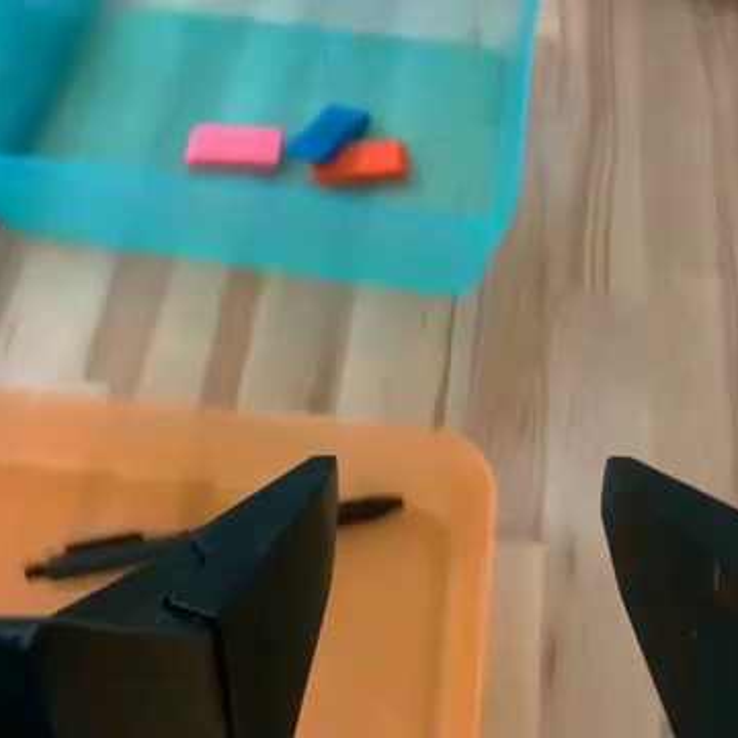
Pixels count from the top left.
Which way, left or right, should the black pen seen at 119,554 be dragged across the image to reach the orange bin seen at 439,595? -> Right
I need the gripper to get closer to the orange bin seen at 439,595. In the image, should it go down or up? -> Down
Should the gripper go down or up in the frame to narrow its gap to the black pen seen at 119,554? -> Down
